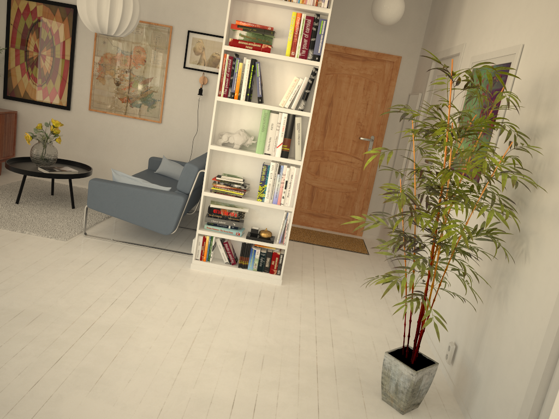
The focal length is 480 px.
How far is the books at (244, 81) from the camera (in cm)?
357.2
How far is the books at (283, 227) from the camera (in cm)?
376.3
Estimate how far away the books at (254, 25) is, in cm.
349.0
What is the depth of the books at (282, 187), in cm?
372.2
